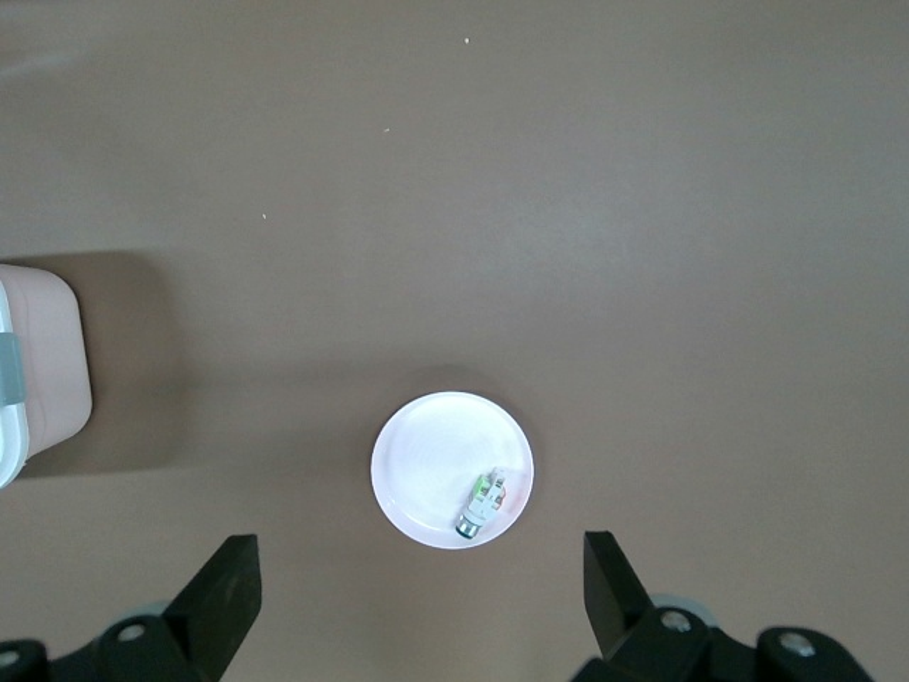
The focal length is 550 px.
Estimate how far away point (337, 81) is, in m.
0.596
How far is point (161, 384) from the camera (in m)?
0.637
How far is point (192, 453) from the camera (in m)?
0.645
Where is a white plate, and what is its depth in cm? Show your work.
Pixel: (446, 439)
Edge pixels: (371, 471), (533, 471)
Apparent size = 533 − 371 = 162 px
Physical size ≈ 18.5 cm
Distance from the camera = focal length × physical size ÷ apparent size = 550 × 18.5 ÷ 162 = 62.8 cm
